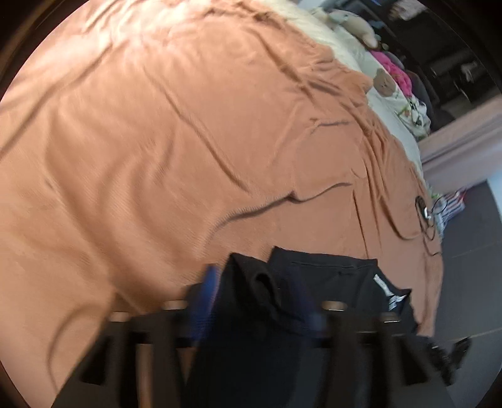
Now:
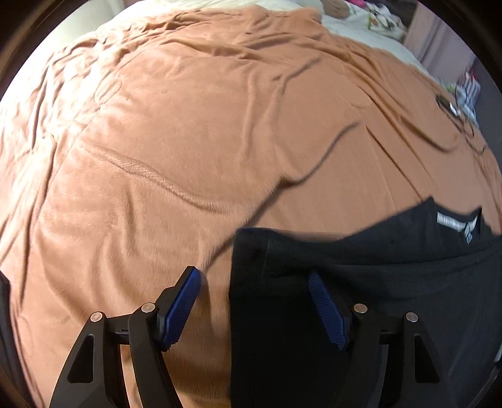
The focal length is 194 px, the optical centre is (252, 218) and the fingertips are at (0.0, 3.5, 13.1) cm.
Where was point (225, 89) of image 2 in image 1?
[275, 103]
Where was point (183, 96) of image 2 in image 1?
[242, 86]
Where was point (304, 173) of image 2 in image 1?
[303, 198]
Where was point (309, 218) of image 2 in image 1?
[293, 228]
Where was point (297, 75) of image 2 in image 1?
[327, 126]
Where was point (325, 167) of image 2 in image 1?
[315, 201]
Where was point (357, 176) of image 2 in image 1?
[332, 219]
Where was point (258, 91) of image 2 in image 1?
[296, 120]
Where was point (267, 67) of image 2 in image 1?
[310, 106]
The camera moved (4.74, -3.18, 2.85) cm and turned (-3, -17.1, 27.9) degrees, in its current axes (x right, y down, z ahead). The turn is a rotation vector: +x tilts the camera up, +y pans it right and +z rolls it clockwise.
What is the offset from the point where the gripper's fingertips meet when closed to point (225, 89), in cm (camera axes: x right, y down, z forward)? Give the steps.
Match in image 1: (275, 103)
Lens distortion: significant, but it mostly cancels in the depth
With the camera's turn undone = (275, 103) rotated by (3, 17.1, -27.9) degrees = (271, 73)
Parallax in x = 271 - 225 = 46 px
Pixels from centre = 271 - 252 = 19 px
Depth = (focal length * move right - pixels from centre * move ahead) / parallax = (194 * 4.74 - 19 * 2.85) / 46 = (919.56 - 54.15) / 46 = 865.41 / 46 = 18.8 cm
Right of the camera: about -3.2 cm
Down from the camera: about -15.0 cm
From the fingertips = (right, down, depth) - fingertips = (-3.2, -15.0, 18.8) - (0.0, 3.5, 13.1) = (-3.2, -18.5, 5.7) cm
Between the fingers? no
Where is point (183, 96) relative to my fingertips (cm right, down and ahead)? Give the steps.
Match in image 1: (242, 86)
Lens distortion: significant, but it mostly cancels in the depth
With the camera's turn undone = (242, 86) rotated by (3, 17.1, -27.9) degrees = (234, 81)
Parallax in x = 234 - 183 = 51 px
Pixels from centre = 234 - 252 = -18 px
Depth = (focal length * move right - pixels from centre * move ahead) / parallax = (194 * 4.74 - (-18) * 2.85) / 51 = (919.56 - (-51.3)) / 51 = 970.86 / 51 = 19.0 cm
Right of the camera: about -8.4 cm
Down from the camera: about -14.8 cm
From the fingertips = (right, down, depth) - fingertips = (-8.4, -14.8, 19.0) - (0.0, 3.5, 13.1) = (-8.4, -18.3, 5.9) cm
Between the fingers? no
